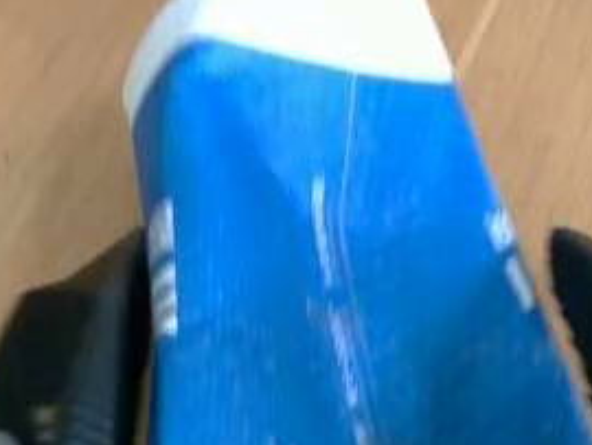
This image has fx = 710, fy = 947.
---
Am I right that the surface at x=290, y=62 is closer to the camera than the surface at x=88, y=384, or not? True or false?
false
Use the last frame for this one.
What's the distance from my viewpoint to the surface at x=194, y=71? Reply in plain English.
Maybe 12.9 centimeters.
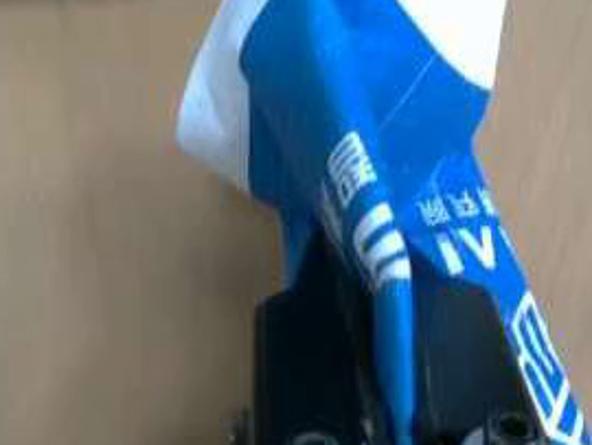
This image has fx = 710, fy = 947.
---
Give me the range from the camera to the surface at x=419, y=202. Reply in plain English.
Depth: 13.5 centimeters.
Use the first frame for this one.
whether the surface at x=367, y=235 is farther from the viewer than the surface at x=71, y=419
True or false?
true
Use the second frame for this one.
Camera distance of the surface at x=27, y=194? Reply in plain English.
The depth is 20.1 centimeters.
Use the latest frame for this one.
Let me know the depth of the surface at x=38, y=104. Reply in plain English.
The camera is 21.0 centimeters from the surface at x=38, y=104.
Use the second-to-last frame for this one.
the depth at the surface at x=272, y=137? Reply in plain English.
The surface at x=272, y=137 sits about 12.8 centimeters away.
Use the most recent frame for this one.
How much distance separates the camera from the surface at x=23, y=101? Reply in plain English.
Roughly 21.1 centimeters.
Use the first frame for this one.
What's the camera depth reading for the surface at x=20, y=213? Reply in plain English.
Around 16.4 centimeters.
